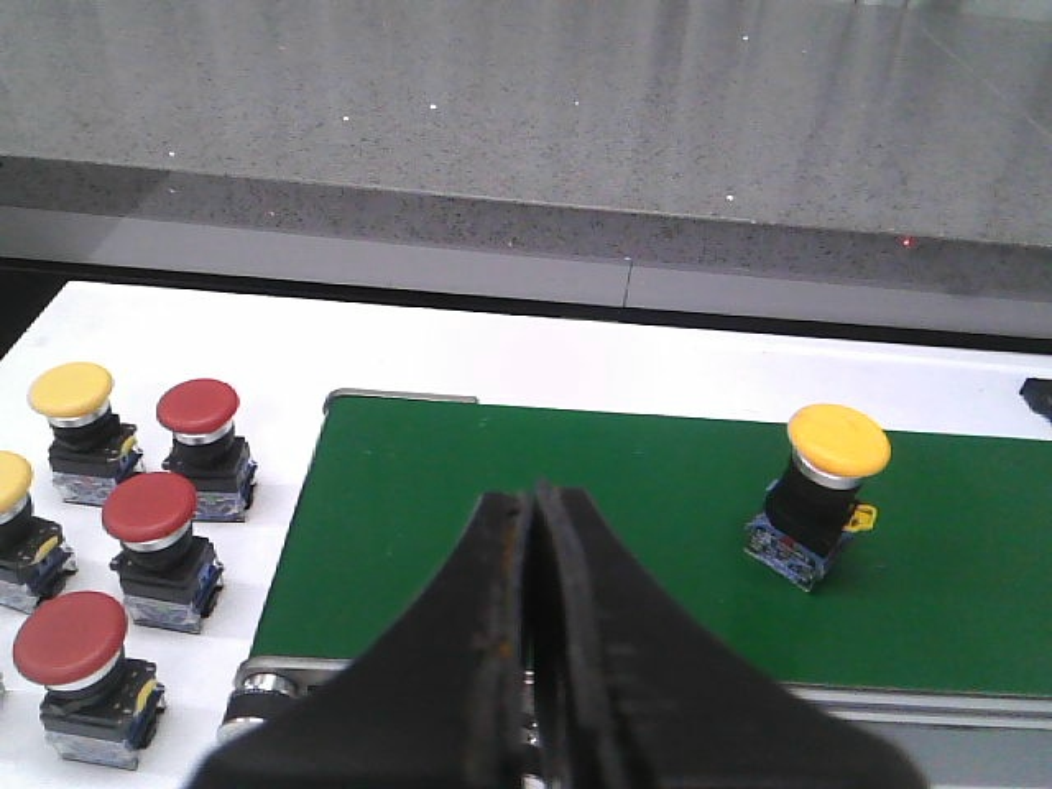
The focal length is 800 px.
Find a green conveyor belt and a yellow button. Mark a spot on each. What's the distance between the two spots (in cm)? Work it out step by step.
Green conveyor belt: pixel (932, 604), depth ≈ 34.4 cm
Yellow button: pixel (839, 439), depth ≈ 30.9 cm
Offset across the image ≈ 9.0 cm
Depth offset = 34.4 - 30.9 = 3.5 cm
Total distance = √(offset across the image² + depth offset²) = √(9.0² + 3.5²) = 9.7 cm
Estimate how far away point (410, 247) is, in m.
0.582
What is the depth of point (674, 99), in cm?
72.7
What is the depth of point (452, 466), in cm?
38.9
